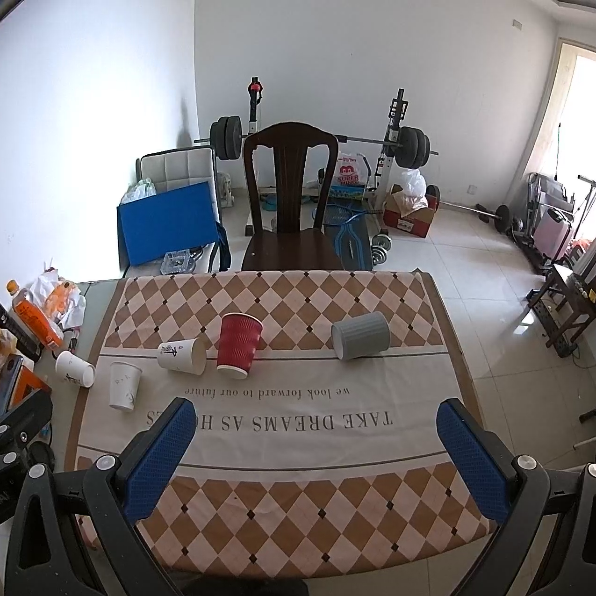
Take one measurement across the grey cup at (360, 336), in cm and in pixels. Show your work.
Physical span: about 8.0 cm
Edge pixels: (356, 316), (365, 355)
Span in pixels = sqrt((365 - 356)^2 + (355 - 316)^2) = 40 px
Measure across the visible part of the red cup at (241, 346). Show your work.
Physical span: about 7.4 cm
Edge pixels: (218, 343), (256, 348)
Span in pixels = sqrt((256 - 218)^2 + (348 - 343)^2) = 38 px
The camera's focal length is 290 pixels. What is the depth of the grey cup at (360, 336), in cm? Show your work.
Depth = focal length * physical span / span in pixels = 290 * 8.0 / 40 = 58.0 cm
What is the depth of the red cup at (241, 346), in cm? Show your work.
Depth = focal length * physical span / span in pixels = 290 * 7.4 / 38 = 56.5 cm
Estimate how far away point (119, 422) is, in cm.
46.5
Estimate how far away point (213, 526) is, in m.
0.376
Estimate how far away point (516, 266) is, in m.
2.112
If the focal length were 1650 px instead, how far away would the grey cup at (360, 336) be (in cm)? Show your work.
Depth = focal length * physical span / span in pixels = 1650 * 8.0 / 40 = 330.0 cm
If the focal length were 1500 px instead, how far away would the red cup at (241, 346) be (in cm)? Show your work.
Depth = focal length * physical span / span in pixels = 1500 * 7.4 / 38 = 292.1 cm
